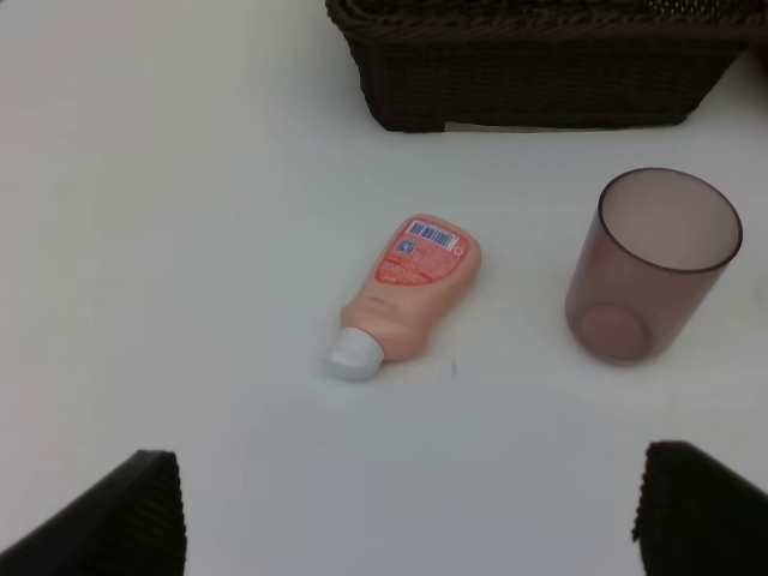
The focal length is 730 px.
How deep is the cup relative to the fingertips, in the gripper's pointing direction?
Answer: That'd be 22 centimeters.
Sideways, where's the dark basket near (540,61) compared to the fingertips?
Answer: It's 10 centimeters right.
What lateral correction lines the TCP up with the cup?
Answer: It comes to 12 centimeters right.
tcp to the dark basket along the approach axis, how far
Answer: 39 centimeters or so.
distance from fingertips to the tube?
Answer: It's 29 centimeters.
